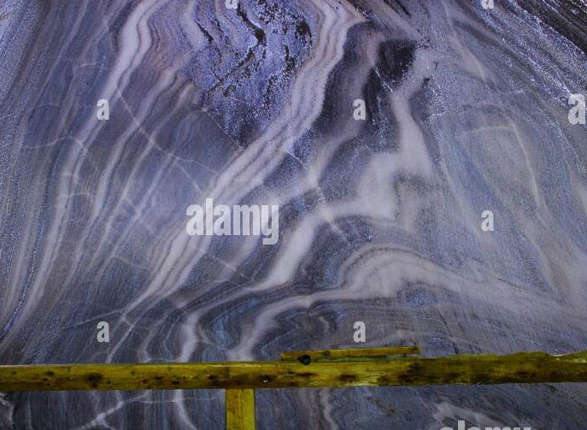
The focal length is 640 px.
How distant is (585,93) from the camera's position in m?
3.81

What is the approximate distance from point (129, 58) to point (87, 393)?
6.62ft

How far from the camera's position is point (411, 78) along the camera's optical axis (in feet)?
12.7

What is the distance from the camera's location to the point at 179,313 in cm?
374

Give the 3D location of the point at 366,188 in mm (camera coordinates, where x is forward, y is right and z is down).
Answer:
(3829, 419, -148)

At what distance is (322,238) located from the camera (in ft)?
12.5

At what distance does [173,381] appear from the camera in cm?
298

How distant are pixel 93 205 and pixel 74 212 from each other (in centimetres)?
12

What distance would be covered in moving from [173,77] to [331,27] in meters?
0.96

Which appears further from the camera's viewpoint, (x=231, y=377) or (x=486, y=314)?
(x=486, y=314)

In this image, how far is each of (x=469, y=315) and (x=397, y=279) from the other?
0.45 metres

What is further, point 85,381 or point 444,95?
point 444,95

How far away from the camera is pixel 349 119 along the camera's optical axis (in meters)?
3.85

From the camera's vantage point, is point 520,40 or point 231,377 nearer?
point 231,377

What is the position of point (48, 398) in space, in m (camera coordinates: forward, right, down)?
(3.69, -1.48, 1.11)

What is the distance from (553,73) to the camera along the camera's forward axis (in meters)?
3.82

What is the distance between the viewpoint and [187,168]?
12.4 feet

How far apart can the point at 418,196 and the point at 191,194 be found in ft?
4.31

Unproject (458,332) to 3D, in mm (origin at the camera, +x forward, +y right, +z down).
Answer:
(3761, 937, 677)

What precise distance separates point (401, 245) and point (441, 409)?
0.98 meters

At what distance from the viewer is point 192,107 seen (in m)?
3.82
